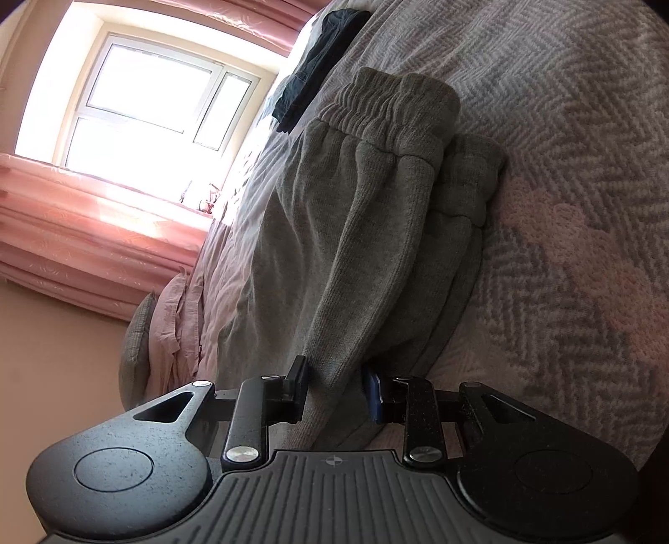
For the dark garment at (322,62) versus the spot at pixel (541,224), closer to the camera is the spot at pixel (541,224).
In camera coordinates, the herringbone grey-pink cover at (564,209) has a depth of 0.088 meters.
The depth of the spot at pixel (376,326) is 0.116 meters.
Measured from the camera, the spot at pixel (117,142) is 1.959 meters away.
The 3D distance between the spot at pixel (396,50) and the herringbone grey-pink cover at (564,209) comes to 0.249 meters.
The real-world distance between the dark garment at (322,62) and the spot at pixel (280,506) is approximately 0.569 meters.
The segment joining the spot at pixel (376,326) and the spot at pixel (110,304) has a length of 2.439 meters.
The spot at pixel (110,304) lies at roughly 1.864 meters from the camera.
